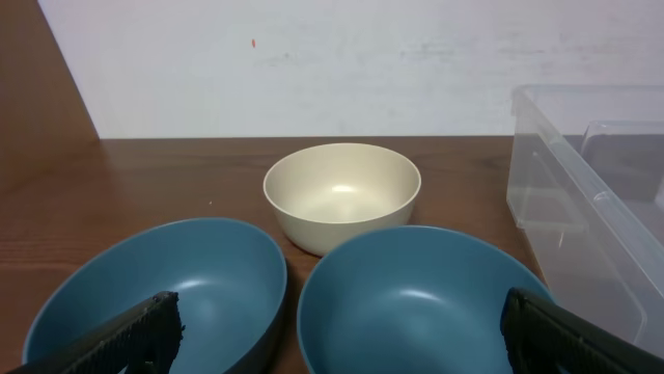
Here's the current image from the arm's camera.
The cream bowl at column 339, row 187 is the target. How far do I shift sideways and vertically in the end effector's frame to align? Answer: 7 mm right, 126 mm down
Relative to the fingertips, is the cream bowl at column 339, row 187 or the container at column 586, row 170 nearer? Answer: the container
